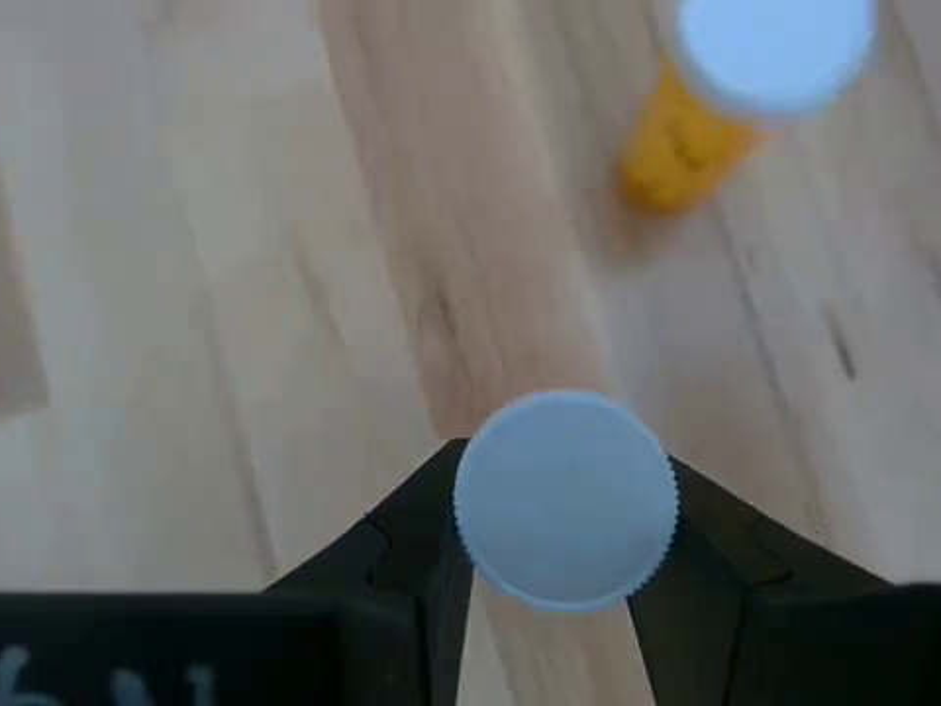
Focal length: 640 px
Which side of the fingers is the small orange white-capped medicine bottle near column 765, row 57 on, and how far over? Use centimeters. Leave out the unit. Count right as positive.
3.0
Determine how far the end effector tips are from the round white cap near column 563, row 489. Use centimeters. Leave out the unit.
3.4
